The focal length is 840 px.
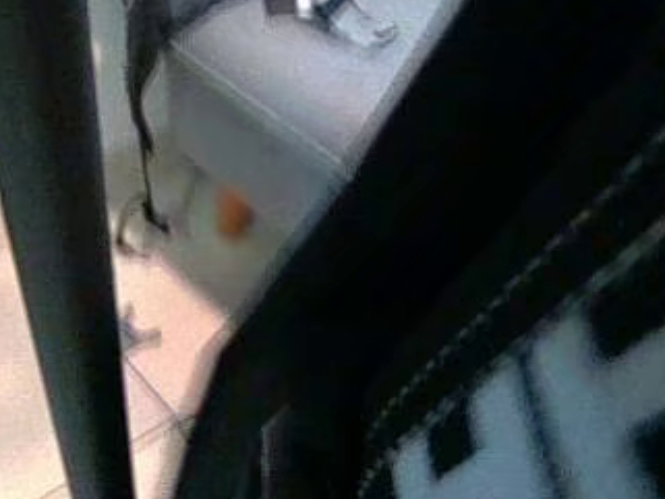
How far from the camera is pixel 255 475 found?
7.5cm

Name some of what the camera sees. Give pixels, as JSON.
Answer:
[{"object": "rack post", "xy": [44, 249]}]

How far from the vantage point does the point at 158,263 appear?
100.0 cm

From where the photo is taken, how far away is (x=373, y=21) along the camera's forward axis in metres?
0.769

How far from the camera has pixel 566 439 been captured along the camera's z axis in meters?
0.061

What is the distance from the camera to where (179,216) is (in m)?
1.010

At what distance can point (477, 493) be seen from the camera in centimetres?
6.9

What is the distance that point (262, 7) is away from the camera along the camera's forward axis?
0.777m
